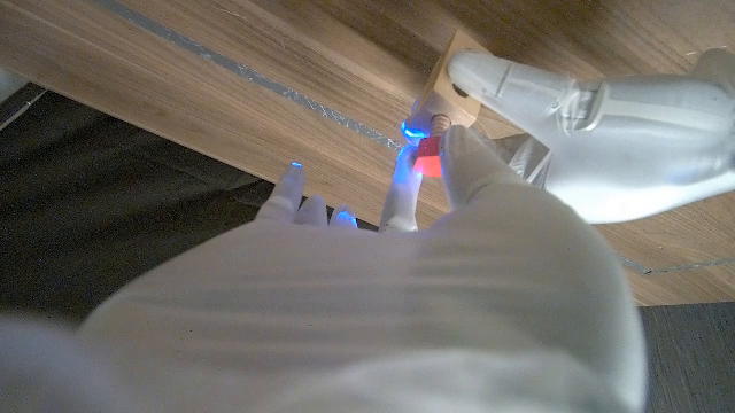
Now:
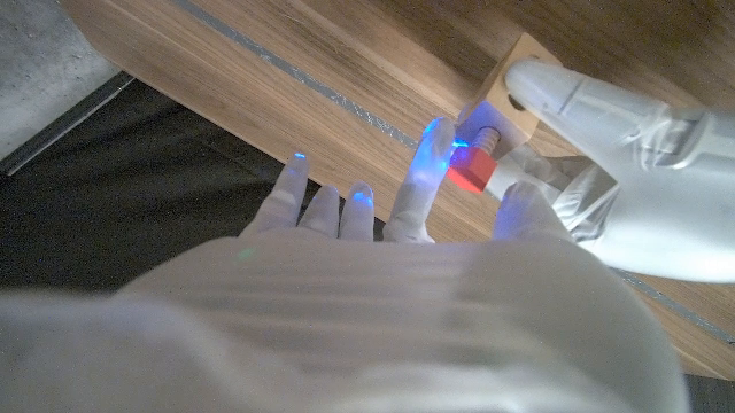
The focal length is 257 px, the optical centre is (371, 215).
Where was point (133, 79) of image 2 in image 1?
[45, 91]
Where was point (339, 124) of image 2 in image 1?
[293, 120]
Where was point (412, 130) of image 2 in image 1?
[367, 118]
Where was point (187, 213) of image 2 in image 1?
[134, 234]
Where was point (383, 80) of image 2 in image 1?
[332, 72]
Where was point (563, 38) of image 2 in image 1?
[488, 21]
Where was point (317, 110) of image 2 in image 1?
[269, 108]
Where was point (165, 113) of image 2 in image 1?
[91, 127]
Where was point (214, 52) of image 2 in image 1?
[145, 53]
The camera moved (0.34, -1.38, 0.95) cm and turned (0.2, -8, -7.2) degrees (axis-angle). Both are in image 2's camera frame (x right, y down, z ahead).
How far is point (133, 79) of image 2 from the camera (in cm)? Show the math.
Same point in image 1: (45, 91)
Lens distortion: small, but non-square pixels can throw off triangulation
Depth by eye ≈ 51.1 cm
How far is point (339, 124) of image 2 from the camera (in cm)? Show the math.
Same point in image 1: (293, 120)
Lens distortion: small, but non-square pixels can throw off triangulation
Depth by eye ≈ 38.4 cm
